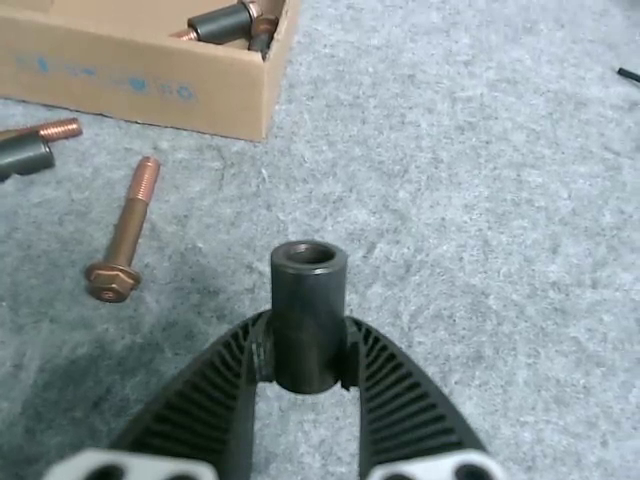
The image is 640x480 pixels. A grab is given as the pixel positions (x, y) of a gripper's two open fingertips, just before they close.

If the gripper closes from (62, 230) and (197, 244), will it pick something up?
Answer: Yes

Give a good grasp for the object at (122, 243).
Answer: [[95, 219], [172, 229]]

